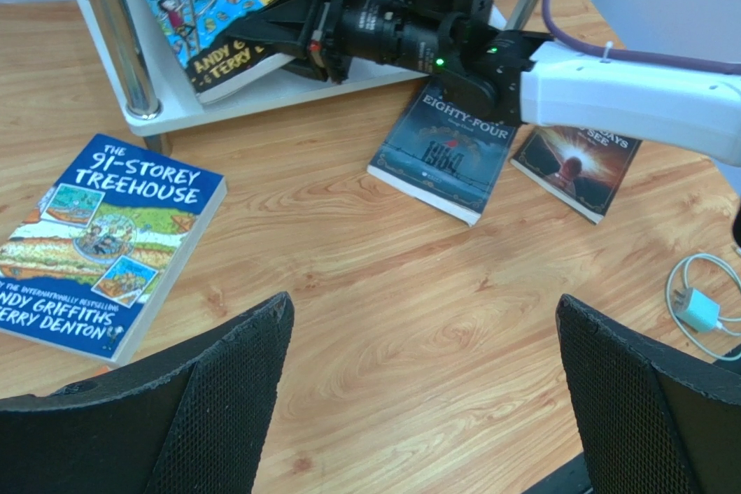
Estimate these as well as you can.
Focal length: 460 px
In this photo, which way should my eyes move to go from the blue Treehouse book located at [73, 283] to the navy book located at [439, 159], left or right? right
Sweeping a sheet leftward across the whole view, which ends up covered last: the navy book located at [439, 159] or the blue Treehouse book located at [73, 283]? the blue Treehouse book
